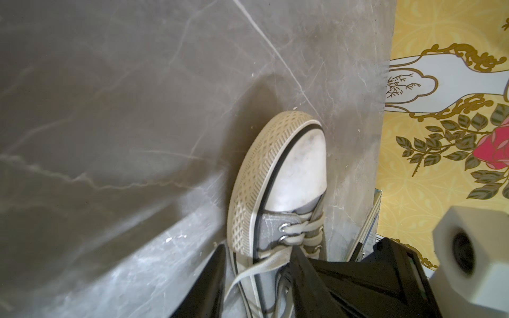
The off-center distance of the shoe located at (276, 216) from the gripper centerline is 1.3 centimeters to the right.
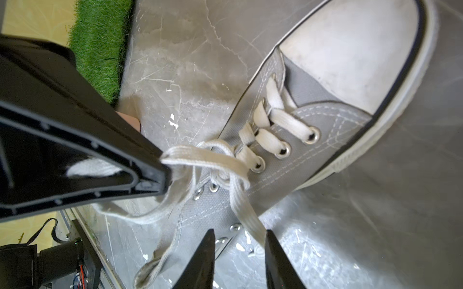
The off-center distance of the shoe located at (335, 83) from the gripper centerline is 5.0 centimeters to the right.
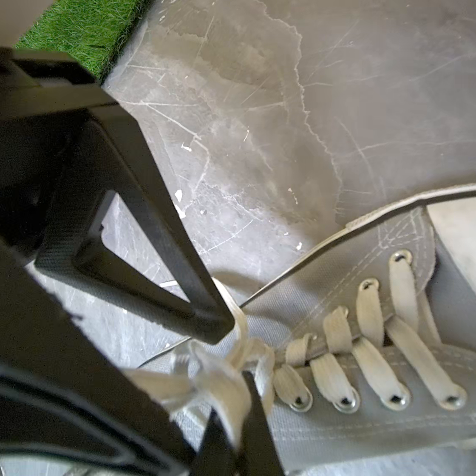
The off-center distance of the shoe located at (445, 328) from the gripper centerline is 7.5 centimeters to the right.
